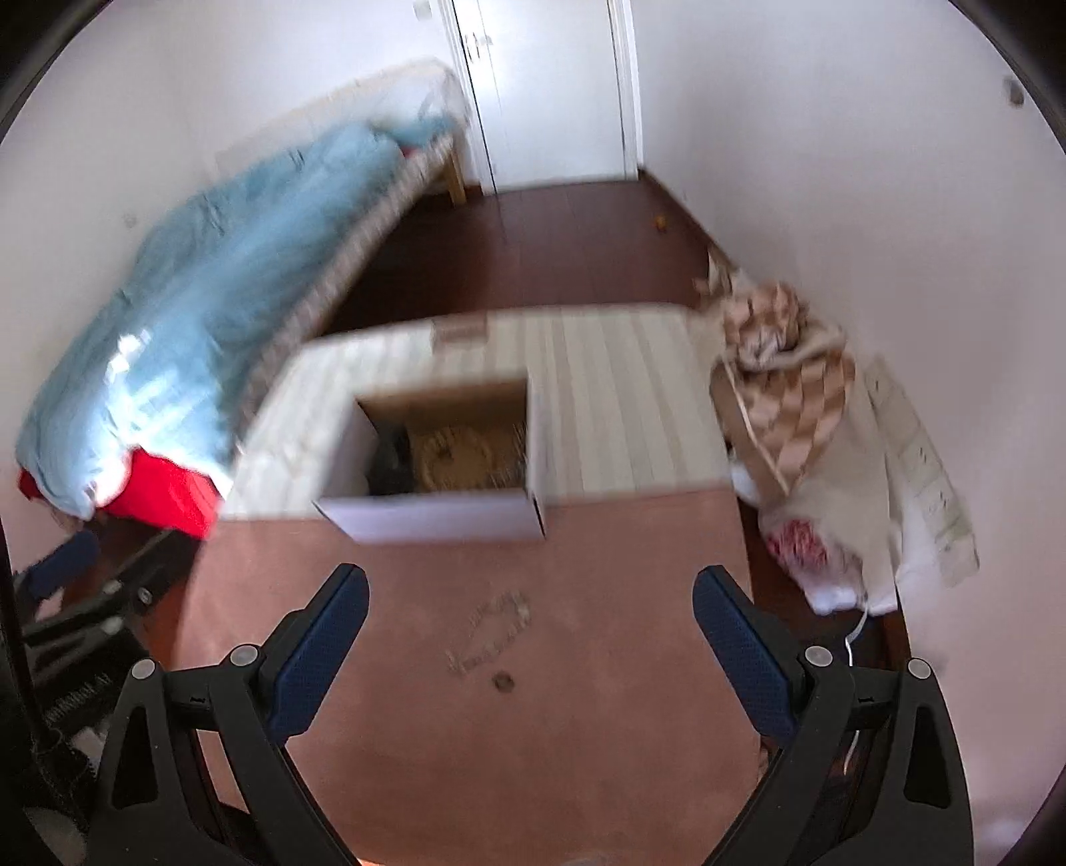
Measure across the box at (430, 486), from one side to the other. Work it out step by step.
True size ≈ 13.7 cm
Edge pixels: (426, 388), (433, 541)
Apparent size = √((433 - 426)² + (541 - 388)²) = 153 px
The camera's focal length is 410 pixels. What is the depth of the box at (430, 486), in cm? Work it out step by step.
Distance = focal length × true size / apparent size = 410 × 13.7 / 153 = 36.7 cm
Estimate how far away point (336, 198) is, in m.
0.776
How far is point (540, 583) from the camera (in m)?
0.312
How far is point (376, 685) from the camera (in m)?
0.274
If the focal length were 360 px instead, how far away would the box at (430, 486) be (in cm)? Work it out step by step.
Distance = focal length × true size / apparent size = 360 × 13.7 / 153 = 32.2 cm
